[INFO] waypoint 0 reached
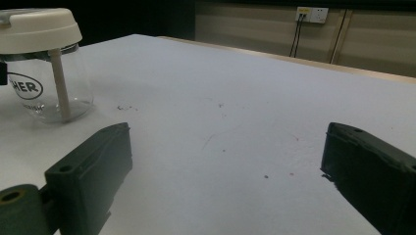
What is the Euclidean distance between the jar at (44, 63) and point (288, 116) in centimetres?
around 26.8 centimetres
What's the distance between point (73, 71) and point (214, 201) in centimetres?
around 19.9 centimetres
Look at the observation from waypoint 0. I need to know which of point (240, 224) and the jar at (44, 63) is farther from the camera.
the jar at (44, 63)
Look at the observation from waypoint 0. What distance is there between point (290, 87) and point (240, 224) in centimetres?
around 24.2 centimetres
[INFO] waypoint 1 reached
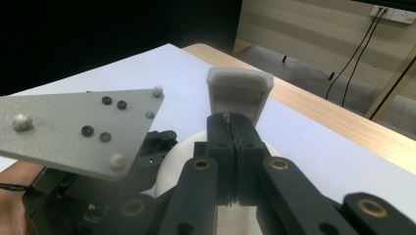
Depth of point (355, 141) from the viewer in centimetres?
around 32.8 centimetres
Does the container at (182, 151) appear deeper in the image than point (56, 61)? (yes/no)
no
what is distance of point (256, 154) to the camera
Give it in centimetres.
around 7.8 centimetres
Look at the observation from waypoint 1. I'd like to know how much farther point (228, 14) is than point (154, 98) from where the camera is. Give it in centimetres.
around 104.4 centimetres
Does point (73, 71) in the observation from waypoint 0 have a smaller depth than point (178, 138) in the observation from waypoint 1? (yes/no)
yes
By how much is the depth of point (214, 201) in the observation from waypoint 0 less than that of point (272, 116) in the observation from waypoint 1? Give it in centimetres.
17.2 centimetres
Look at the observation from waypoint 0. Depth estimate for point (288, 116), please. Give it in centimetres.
around 26.0 centimetres
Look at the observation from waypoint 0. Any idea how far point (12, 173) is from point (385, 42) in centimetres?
around 160.3 centimetres
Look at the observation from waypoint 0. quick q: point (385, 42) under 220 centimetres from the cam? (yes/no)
yes
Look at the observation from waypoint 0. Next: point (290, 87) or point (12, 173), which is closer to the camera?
point (12, 173)
